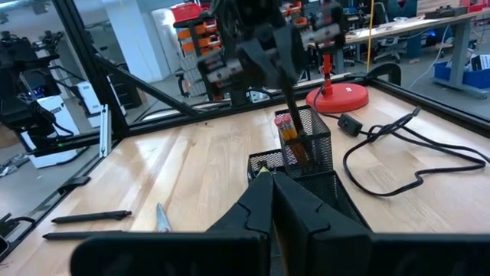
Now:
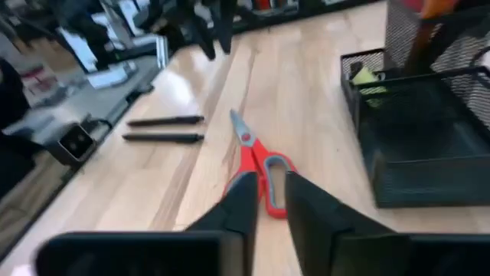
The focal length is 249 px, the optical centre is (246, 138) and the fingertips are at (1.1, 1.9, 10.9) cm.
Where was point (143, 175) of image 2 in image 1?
out of view
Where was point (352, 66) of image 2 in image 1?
[259, 163]
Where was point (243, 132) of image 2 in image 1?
[163, 226]
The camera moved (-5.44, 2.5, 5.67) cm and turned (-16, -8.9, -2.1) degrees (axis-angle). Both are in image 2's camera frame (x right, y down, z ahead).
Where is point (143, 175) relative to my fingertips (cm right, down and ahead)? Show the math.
Same point in image 1: out of view, so can't triangulate
Estimated depth ≈ 30.1 cm
Right of the camera = (x - centre x) * depth / focal length = (143 - 246) * 30.1 / 249 = -12.5 cm
Down from the camera = (y - centre y) * depth / focal length = (175 - 138) * 30.1 / 249 = 4.5 cm
Offset = (right, down, depth) - fingertips = (-12.5, 4.5, 30.1) - (1.1, 1.9, 10.9) = (-13.6, 2.6, 19.2) cm
Between the fingers? no
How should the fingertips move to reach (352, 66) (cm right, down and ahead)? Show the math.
Same point in image 1: (259, 163)
Lens distortion: small
Corrected for the turn = (259, 163) rotated by (16, 8.9, 2.1) degrees = (299, 94)
Shift in x = 299 - 352 = -53 px
Pixels from centre = 299 - 246 = 53 px
Depth = (focal length * move right - pixels from centre * move ahead) / shift = (249 * (-5.44) - 53 * 5.67) / (-53) = (-1354.56 - 300.51) / (-53) = -1655.07 / (-53) = 31.2 cm
Right of the camera ≈ 13.4 cm
Down from the camera ≈ -9.1 cm
Offset = (right, down, depth) - fingertips = (13.4, -9.1, 31.2) - (1.1, 1.9, 10.9) = (12.3, -11.0, 20.3) cm
Between the fingers? no
